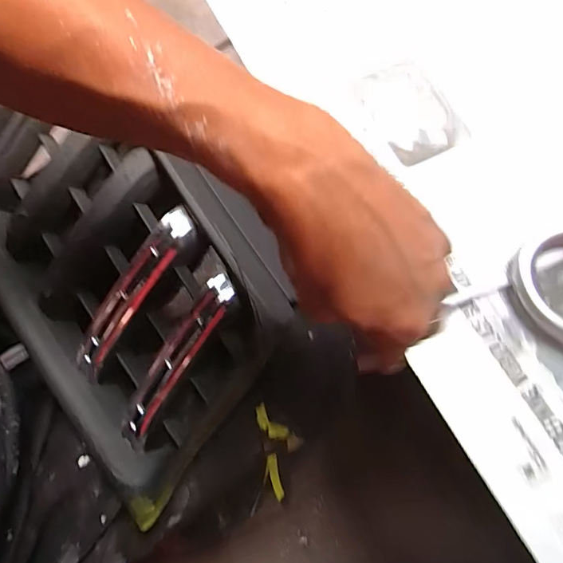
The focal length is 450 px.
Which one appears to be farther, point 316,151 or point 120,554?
point 120,554

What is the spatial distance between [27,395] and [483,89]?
0.608m

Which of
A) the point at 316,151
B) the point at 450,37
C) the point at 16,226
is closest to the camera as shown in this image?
the point at 316,151

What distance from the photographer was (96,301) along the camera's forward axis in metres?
0.340

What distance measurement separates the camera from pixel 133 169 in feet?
1.162

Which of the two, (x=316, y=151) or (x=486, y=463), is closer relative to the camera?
(x=316, y=151)

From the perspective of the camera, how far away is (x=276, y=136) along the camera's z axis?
187 mm

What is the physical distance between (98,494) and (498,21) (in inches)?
25.59

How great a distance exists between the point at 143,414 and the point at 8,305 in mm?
155

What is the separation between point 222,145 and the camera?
189mm

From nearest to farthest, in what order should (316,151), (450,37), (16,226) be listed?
(316,151), (16,226), (450,37)

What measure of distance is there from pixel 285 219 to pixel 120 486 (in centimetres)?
23.3

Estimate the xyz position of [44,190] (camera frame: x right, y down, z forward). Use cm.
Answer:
(-19.0, -7.3, 36.3)

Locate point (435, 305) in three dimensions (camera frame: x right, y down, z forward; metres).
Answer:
(0.074, 0.012, 0.219)

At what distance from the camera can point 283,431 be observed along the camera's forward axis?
357mm

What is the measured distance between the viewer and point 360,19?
53.8 cm

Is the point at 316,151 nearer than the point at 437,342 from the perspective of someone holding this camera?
Yes

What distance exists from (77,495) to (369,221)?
0.285 metres

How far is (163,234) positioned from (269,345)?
0.117 metres

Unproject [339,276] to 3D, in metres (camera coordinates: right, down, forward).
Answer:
(0.026, -0.002, 0.204)

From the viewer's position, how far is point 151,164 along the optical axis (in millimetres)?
360

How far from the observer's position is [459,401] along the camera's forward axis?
34.5 cm

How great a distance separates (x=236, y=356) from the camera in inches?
12.50
